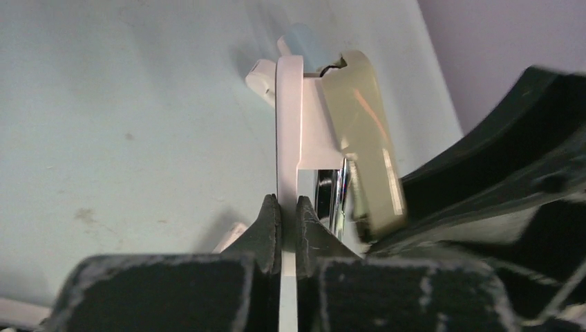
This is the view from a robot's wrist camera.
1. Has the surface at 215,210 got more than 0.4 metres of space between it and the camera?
No
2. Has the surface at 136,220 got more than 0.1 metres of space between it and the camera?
Yes
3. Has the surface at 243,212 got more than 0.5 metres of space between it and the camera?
No
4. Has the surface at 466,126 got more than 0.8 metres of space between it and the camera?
No
